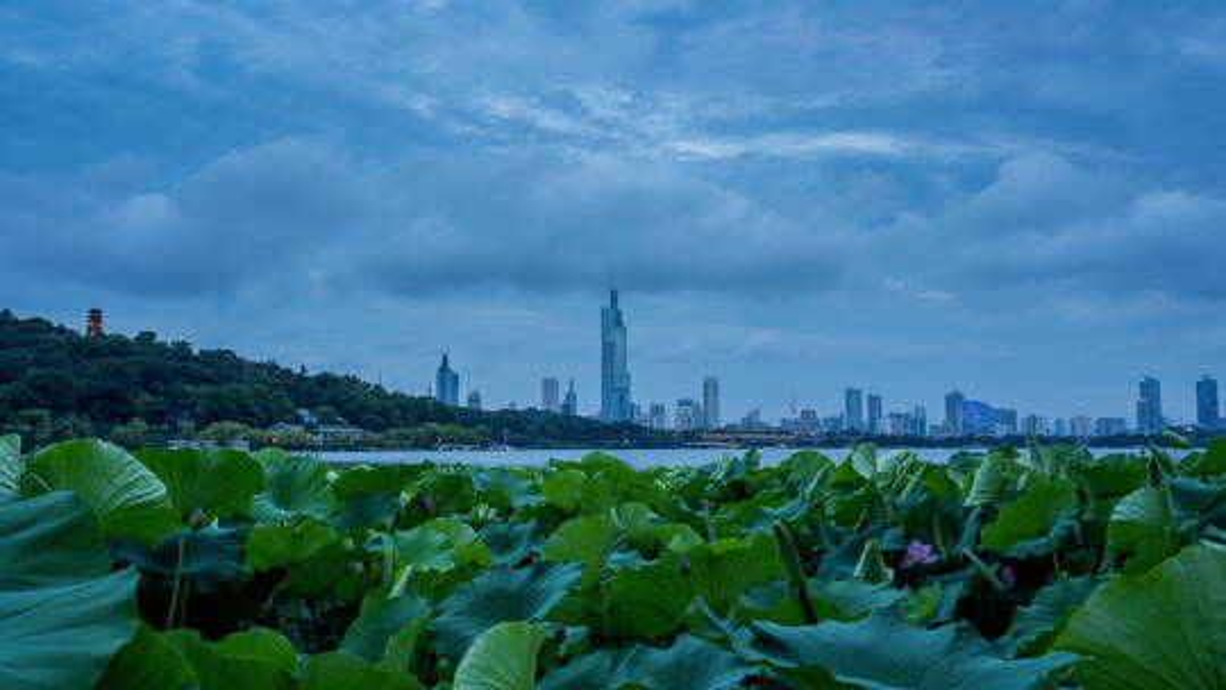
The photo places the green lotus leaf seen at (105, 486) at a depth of 3.82 metres.
